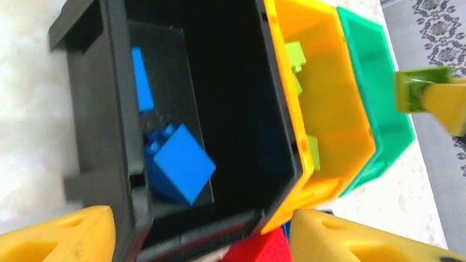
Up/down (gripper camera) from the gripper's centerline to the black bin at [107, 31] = up
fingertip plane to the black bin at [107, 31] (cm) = 6.4
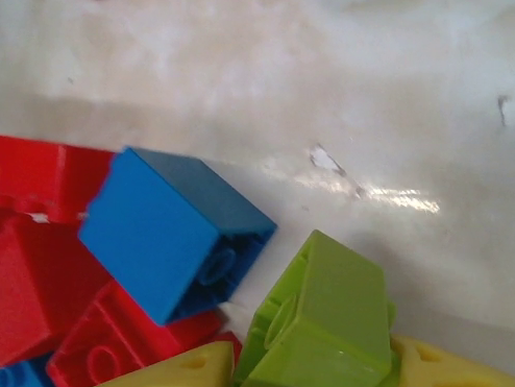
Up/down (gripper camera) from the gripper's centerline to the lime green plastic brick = up
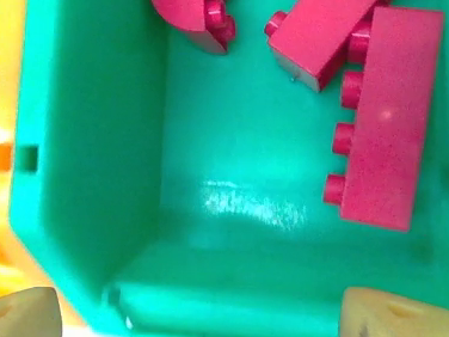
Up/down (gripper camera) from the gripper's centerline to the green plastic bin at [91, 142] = up
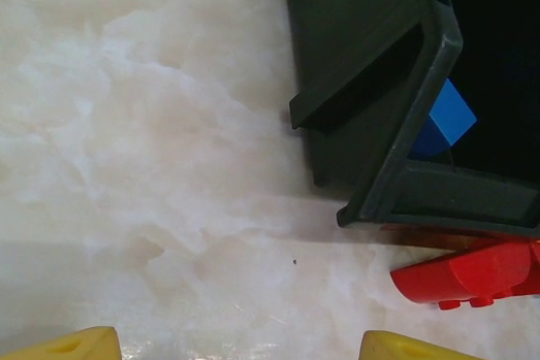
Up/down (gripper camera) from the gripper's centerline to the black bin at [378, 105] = up
